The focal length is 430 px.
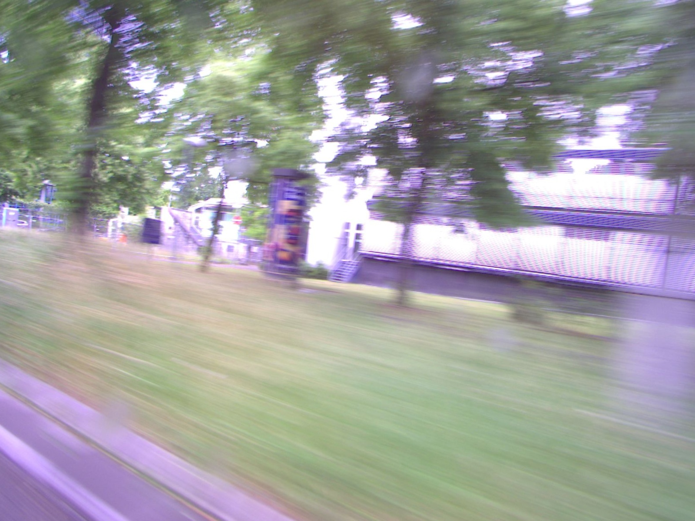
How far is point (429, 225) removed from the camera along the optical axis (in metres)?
27.7

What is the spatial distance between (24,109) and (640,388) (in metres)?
15.6

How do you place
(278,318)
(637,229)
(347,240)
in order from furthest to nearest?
(347,240) → (637,229) → (278,318)

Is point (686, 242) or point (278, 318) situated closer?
point (686, 242)

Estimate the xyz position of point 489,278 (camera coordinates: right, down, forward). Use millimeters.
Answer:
(8721, 1109, 26035)

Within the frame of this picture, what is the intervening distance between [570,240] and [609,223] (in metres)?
2.08

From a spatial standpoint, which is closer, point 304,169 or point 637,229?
point 304,169

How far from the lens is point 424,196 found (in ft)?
50.5

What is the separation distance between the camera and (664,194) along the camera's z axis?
3482 mm

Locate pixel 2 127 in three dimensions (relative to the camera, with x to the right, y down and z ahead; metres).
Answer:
(-8.58, -3.16, 11.03)

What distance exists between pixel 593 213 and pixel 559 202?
1.98 m

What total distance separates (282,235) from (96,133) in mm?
10549

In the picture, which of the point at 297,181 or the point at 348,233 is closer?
the point at 297,181

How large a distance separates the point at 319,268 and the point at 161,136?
20.9 metres

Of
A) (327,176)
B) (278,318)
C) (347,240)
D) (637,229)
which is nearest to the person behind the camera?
(278,318)

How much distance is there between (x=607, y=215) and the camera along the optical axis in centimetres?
2300

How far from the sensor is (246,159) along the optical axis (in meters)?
20.3

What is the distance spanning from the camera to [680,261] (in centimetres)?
333

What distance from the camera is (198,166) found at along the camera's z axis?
19295 mm

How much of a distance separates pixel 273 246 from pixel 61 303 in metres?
12.0

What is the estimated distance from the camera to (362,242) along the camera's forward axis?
29858 mm

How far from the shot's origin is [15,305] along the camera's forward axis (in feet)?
12.2

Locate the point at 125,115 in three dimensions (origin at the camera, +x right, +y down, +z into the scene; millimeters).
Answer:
(-2581, -1623, 5131)
